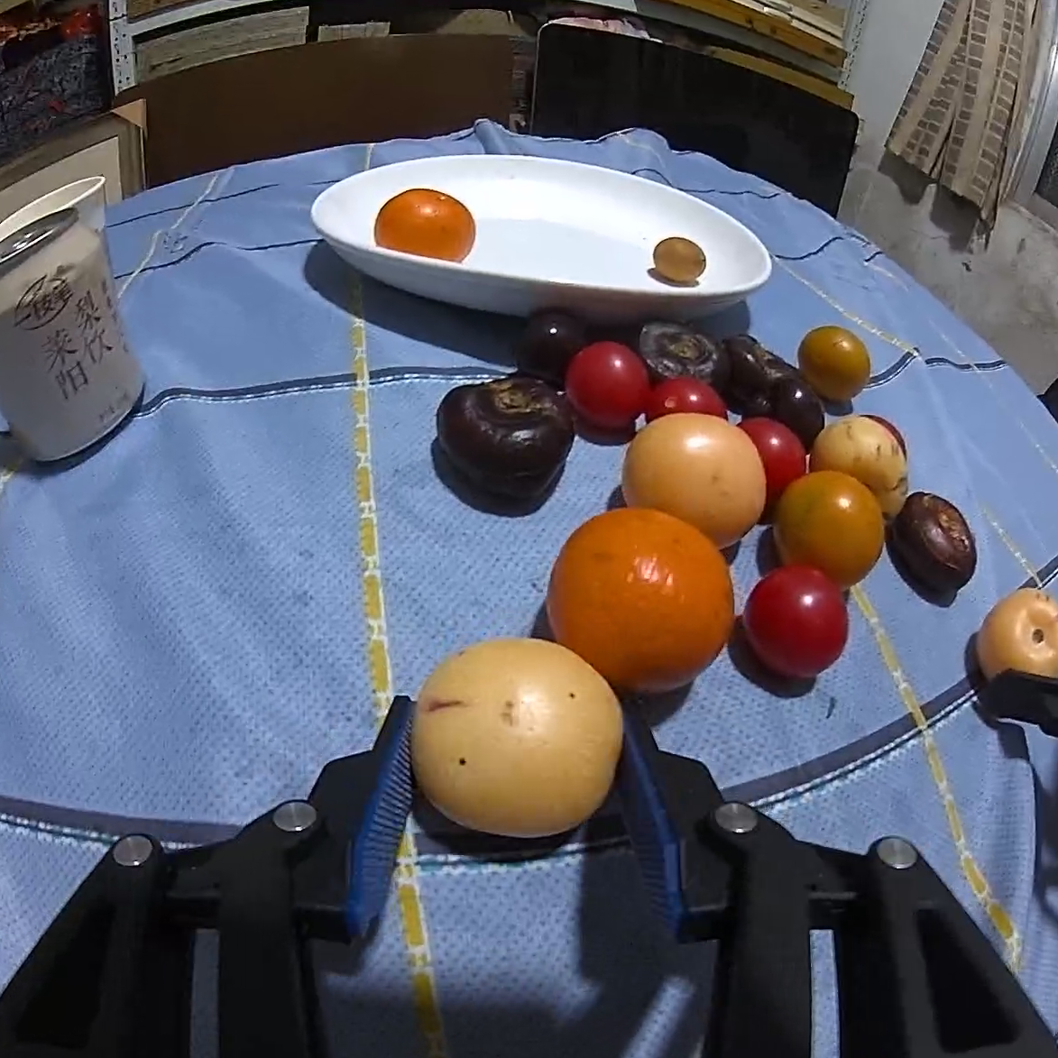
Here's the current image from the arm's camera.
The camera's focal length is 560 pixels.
A grasp on the pale round fruit located at (519, 724) requires a jaw opening of about 40 millimetres.
Ranking the blue cloth located at (148, 635) and the pale round fruit located at (519, 724) by depth, the farther comes out as the blue cloth.
The depth of the white plate located at (564, 232) is 299 millimetres.
Measured in 3D, the distance from the blue cloth located at (148, 635) to the white plate located at (564, 232) is 317 millimetres.
When the orange located at (639, 598) and the can located at (58, 363) are compared by distance to the camera, the closer is the orange.
